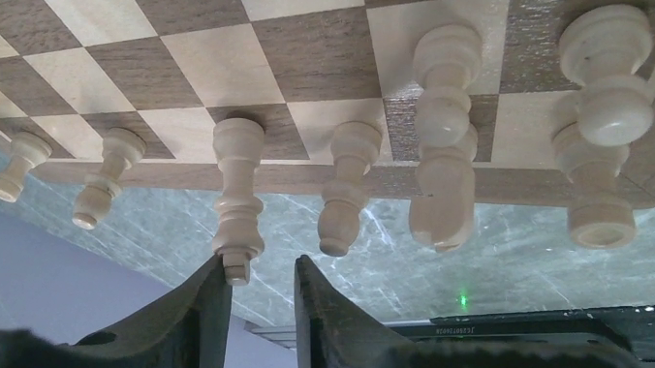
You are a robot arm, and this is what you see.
Operator: What's the depth of the board seen at (298, 52) in this frame, in millimetres?
Robot: 115 mm.
Operator: left or right for the board seen at (298, 52)
Robot: Right.
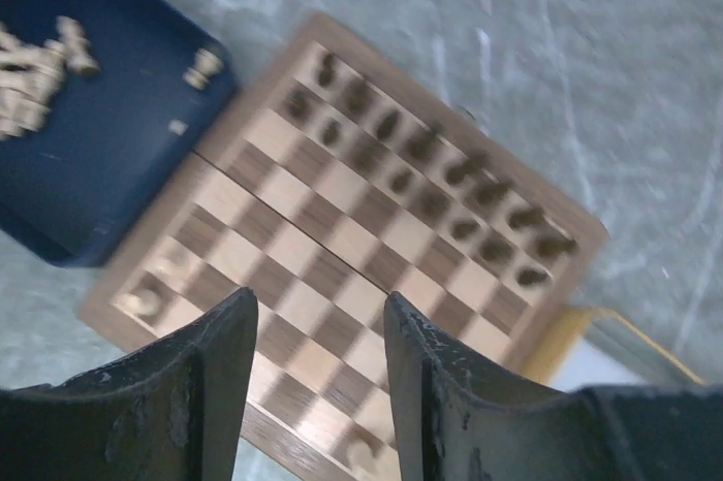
Operator: What's the depth of the navy tray seen at (108, 148) in this frame, in millimetres?
Robot: 341 mm.
Operator: left or right for the navy tray seen at (108, 148)
Robot: Left.
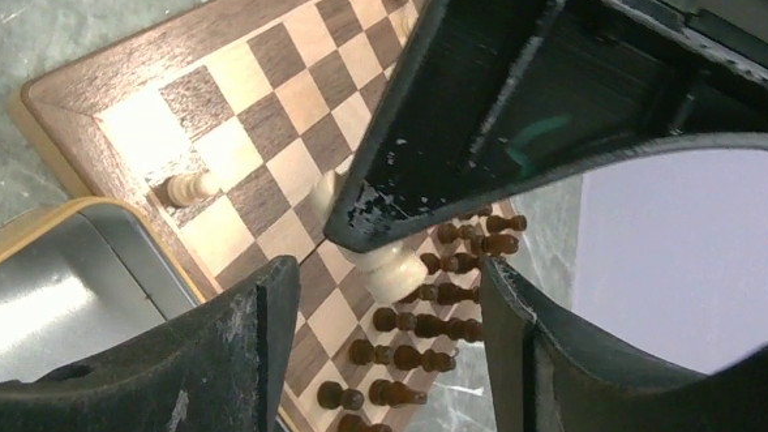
Operator: What's the depth of the board seen at (237, 111) in this frame, in millimetres?
Robot: 299 mm.
Operator: left or right for the board seen at (237, 111)
Robot: Left.
